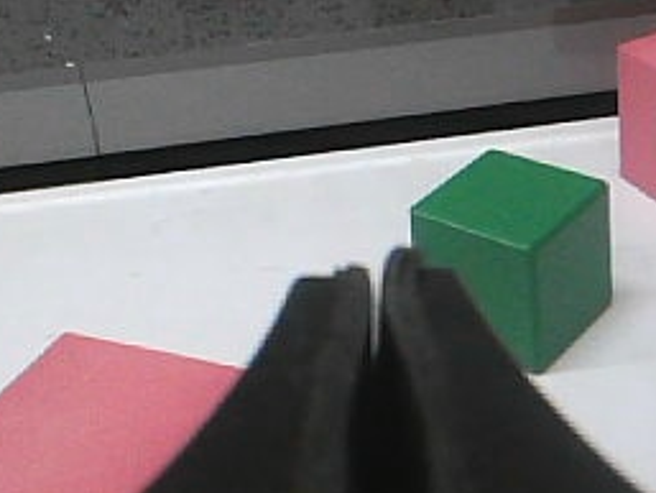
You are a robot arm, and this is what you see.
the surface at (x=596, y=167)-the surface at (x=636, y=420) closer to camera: the surface at (x=636, y=420)
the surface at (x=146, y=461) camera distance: 0.316 m
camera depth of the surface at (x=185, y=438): 0.321 m
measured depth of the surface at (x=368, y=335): 0.104 m
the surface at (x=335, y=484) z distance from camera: 0.080 m
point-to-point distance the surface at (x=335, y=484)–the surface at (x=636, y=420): 0.332 m
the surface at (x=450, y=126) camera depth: 0.565 m
